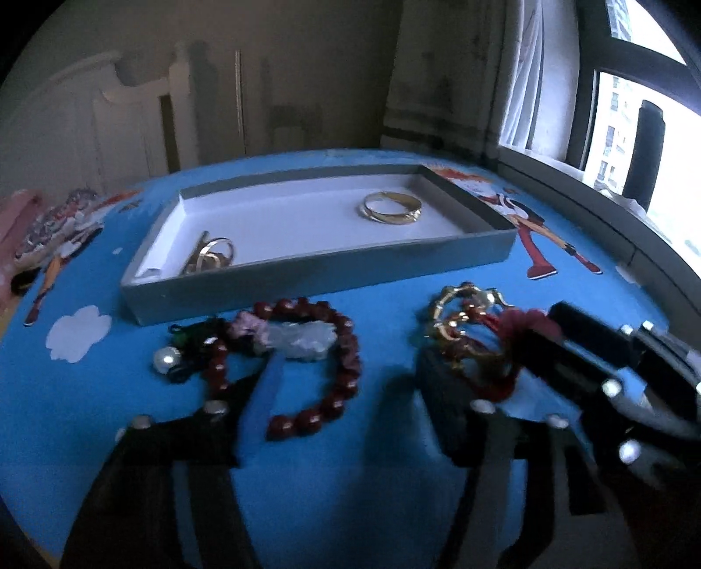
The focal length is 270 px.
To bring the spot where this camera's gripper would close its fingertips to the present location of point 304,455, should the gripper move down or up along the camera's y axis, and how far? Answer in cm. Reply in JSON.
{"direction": "down", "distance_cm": 3.5}

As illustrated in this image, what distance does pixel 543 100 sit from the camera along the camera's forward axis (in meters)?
0.46

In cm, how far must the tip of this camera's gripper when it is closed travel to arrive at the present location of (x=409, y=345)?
3.5

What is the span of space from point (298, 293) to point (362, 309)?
0.132 ft

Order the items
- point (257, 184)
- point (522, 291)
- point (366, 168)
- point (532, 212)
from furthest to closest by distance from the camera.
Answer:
point (532, 212)
point (366, 168)
point (257, 184)
point (522, 291)

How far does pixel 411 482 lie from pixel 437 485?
12 mm

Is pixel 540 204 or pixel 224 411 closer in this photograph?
pixel 224 411

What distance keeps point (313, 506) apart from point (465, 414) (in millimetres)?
68

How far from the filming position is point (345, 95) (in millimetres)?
802

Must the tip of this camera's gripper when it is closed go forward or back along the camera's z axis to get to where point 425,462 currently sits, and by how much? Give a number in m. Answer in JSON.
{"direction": "back", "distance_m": 0.037}

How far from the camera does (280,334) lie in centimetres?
13.1

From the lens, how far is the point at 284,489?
83 mm

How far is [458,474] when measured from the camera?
8.8 centimetres

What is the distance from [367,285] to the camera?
177mm

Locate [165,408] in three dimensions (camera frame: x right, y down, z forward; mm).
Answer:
(-92, 60, 102)

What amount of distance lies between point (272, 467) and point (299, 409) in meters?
0.03

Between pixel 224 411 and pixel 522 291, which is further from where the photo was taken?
pixel 522 291

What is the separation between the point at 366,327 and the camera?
0.498ft

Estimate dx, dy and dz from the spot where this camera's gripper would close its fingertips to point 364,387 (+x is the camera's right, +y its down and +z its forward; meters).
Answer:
(0.007, 0.013, -0.008)

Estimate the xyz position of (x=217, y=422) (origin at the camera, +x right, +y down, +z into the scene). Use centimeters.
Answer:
(-3.7, 3.8, 6.3)

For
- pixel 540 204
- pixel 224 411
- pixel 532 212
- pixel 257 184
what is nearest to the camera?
pixel 224 411

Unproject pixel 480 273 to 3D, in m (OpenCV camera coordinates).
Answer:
(0.104, -0.011, 0.196)

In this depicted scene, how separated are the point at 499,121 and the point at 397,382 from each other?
0.58 meters

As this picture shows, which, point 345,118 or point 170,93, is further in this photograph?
point 345,118

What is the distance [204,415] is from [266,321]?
7.7cm

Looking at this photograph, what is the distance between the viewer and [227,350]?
0.428ft

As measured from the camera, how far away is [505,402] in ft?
0.37
